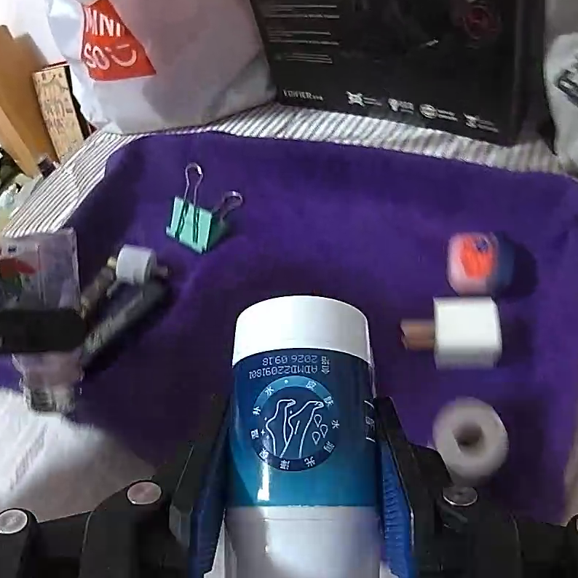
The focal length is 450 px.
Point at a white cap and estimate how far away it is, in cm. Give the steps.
Position in the image: (278, 323)
Opposite edges: (235, 330), (367, 330)
Size in pixels = 367 - 235 = 132 px
Real size ~ 3.2 cm
Depth = focal length * real size / size in pixels = 450 * 3.2 / 132 = 10.9 cm
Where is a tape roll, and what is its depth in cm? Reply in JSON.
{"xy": [468, 429], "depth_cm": 16.0}
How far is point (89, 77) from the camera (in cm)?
35.0
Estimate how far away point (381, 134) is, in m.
0.333
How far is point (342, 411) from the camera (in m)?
0.093
